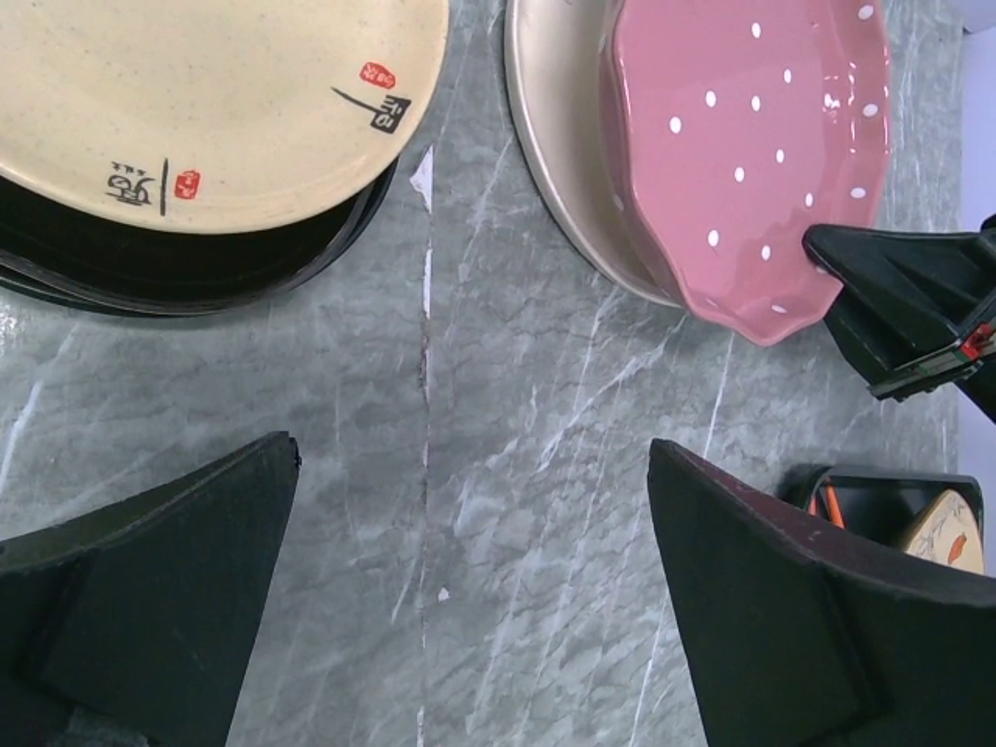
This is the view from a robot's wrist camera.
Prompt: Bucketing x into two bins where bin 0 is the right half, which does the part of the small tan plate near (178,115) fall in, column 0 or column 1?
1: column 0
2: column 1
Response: 2: column 1

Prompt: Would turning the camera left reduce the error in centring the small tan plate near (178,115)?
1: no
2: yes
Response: 2: yes

